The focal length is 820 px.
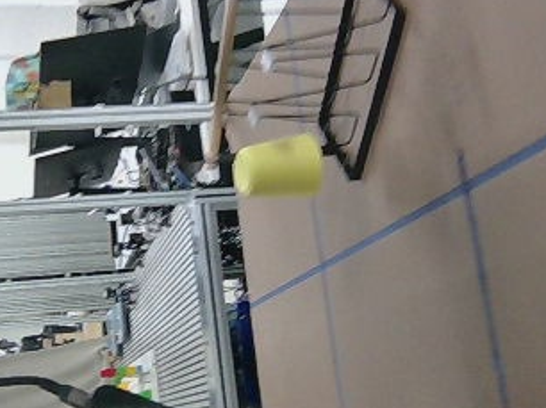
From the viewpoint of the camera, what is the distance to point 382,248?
3.256 feet

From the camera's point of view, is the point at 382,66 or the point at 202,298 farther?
the point at 202,298

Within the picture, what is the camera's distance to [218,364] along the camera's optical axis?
2130 mm

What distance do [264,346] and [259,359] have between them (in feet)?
0.170

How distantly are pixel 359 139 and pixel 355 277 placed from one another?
17.7 cm

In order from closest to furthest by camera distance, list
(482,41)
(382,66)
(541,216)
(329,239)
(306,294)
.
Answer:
(541,216) → (482,41) → (382,66) → (329,239) → (306,294)

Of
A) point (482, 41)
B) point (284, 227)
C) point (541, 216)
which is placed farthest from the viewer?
point (284, 227)

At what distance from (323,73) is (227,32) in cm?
23.6

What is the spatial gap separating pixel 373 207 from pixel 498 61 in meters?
0.298

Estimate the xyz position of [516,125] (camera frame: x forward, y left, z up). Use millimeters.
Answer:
(729, -203, 66)

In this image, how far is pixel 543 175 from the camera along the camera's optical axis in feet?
2.293

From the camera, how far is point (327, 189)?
1148mm

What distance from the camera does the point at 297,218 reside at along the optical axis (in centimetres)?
127.5

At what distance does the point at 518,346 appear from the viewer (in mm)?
746

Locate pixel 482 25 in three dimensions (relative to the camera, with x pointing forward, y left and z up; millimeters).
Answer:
(766, -184, 158)

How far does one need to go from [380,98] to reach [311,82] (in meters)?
0.227

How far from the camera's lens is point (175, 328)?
8.110 ft

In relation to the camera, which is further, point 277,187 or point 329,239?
point 329,239

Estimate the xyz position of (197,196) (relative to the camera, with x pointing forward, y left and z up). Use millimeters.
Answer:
(2183, 201, 19)

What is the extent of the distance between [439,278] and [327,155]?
0.309m

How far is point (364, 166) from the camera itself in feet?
3.371

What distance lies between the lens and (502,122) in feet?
2.454

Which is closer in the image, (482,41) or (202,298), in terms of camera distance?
(482,41)
